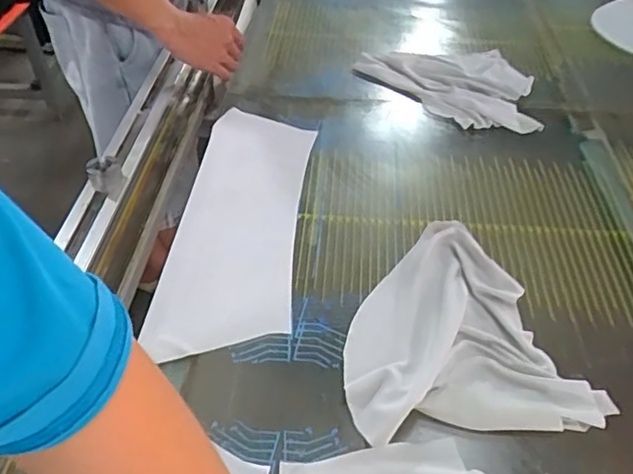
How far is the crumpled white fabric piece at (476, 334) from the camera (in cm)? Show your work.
Endpoints: (348, 405), (616, 407)
Actual size: about 28.0 cm
Size in the image = sqrt((616 - 348)^2 + (407 - 405)^2) = 268 px
Focal length: about 580 px
Depth = focal length * actual size / size in the image = 580 * 28.0 / 268 = 60.6 cm
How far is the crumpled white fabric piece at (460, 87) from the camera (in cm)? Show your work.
Endpoints: (353, 68), (533, 84)
Actual size: about 30.0 cm
Size in the image = sqrt((533 - 353)^2 + (84 - 68)^2) = 181 px
Depth = focal length * actual size / size in the image = 580 * 30.0 / 181 = 96.1 cm
